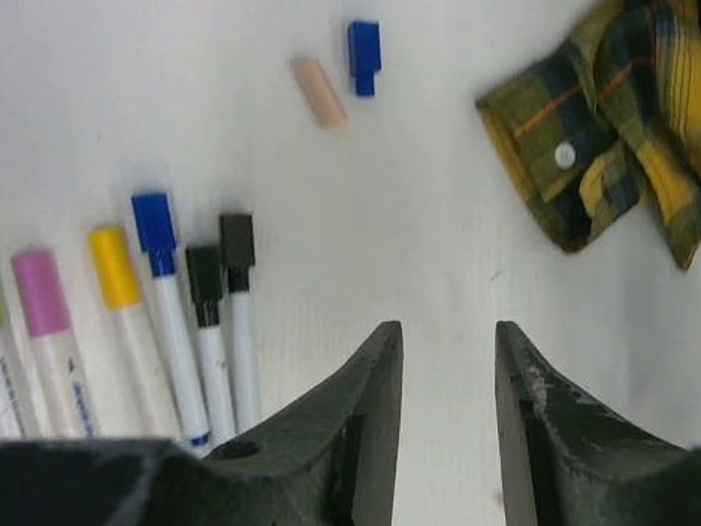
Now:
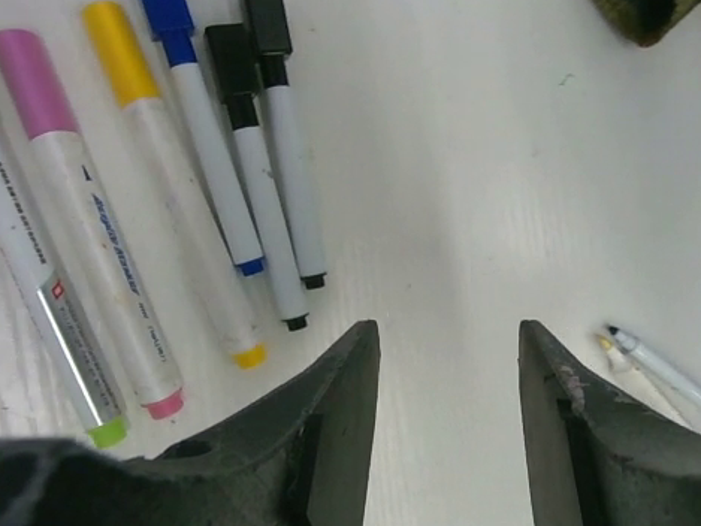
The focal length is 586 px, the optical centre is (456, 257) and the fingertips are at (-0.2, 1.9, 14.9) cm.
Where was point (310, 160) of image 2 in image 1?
[259, 353]
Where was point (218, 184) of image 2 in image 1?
[180, 373]
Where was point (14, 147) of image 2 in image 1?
[17, 345]
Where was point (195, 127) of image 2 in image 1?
[167, 327]
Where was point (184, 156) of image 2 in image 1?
[154, 350]
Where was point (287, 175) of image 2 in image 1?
[238, 366]
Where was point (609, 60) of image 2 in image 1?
[538, 260]
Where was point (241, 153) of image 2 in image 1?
[202, 347]
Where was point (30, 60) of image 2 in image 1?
[41, 276]
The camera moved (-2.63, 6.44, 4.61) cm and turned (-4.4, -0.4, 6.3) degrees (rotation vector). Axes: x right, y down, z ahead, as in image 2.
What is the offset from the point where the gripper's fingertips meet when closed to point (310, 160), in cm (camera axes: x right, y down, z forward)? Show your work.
In image 1: (259, 353)
Lens distortion: small
Without the rotation = (259, 353) rotated by (4.4, 0.4, -6.3) degrees = (275, 328)
Parallax in y = 328 − 160 = 168 px
Pixels from centre = 328 − 257 = 71 px
Depth = (focal length × move down − pixels from centre × move ahead) / parallax = (586 × 6.44 − 71 × 4.61) / 168 = (3773.84 − 327.31) / 168 = 3446.53 / 168 = 20.5 cm
Right of the camera = (x − centre x) × depth / focal length = (310 − 456) × 20.5 / 586 = -5.1 cm
Down from the camera = (y − centre y) × depth / focal length = (160 − 257) × 20.5 / 586 = -3.4 cm
Offset = (right, down, depth) − fingertips = (-5.1, -3.4, 20.5) − (-0.2, 1.9, 14.9) = (-4.9, -5.3, 5.6) cm
Would the fingertips close on that exact spot? no
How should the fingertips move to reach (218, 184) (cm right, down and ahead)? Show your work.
In image 1: (180, 373)
Lens distortion: small
Without the rotation = (180, 373) rotated by (4.4, 0.4, -6.3) degrees = (200, 355)
Parallax in y = 355 − 184 = 171 px
Pixels from centre = 355 − 257 = 98 px
Depth = (focal length × move down − pixels from centre × move ahead) / parallax = (586 × 6.44 − 98 × 4.61) / 171 = (3773.84 − 451.78) / 171 = 3322.06 / 171 = 19.4 cm
Right of the camera = (x − centre x) × depth / focal length = (218 − 456) × 19.4 / 586 = -7.9 cm
Down from the camera = (y − centre y) × depth / focal length = (184 − 257) × 19.4 / 586 = -2.4 cm
Offset = (right, down, depth) − fingertips = (-7.9, -2.4, 19.4) − (-0.2, 1.9, 14.9) = (-7.7, -4.3, 4.5) cm
Would the fingertips close on that exact spot? no
